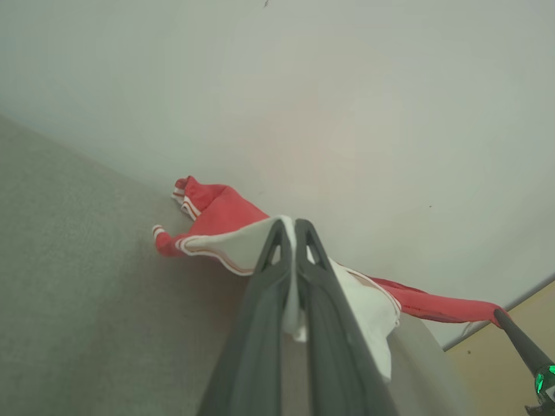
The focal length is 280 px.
Q: What's the depth to pixel (463, 17)? Use cm. Use a full sentence.
A: The distance between the lens and pixel (463, 17) is 43.8 centimeters.
Q: What's the distance between the spot seen at (315, 86) and pixel (152, 312)? Use cm. Use a full sentence.
A: Measured point to point, the spot seen at (315, 86) and pixel (152, 312) are 40.5 centimeters apart.
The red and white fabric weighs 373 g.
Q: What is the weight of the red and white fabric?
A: 373 g
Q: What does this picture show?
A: A gripper with dark fingers is at a piece of red and white fabric in front of plain, pale surfaces.
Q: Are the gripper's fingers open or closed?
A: Closed, or nearly so
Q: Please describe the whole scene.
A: A gripper with long dark fingers reaches in from the bottom of the view to a crumpled red and white cloth. The cloth stretches to the right, where its red end meets another dark, narrow tool with a bit of green near the edge. Behind it are a plain grey surface and a pale one, with a tan area at the lower right.
